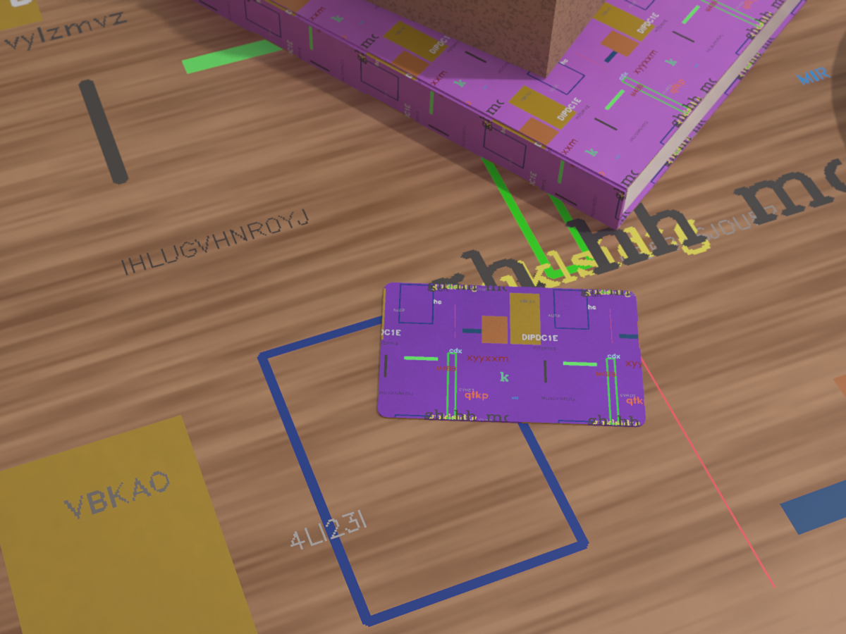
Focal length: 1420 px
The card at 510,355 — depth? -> around 46.7 cm
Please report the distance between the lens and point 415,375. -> around 46.2 cm
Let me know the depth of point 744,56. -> around 53.9 cm
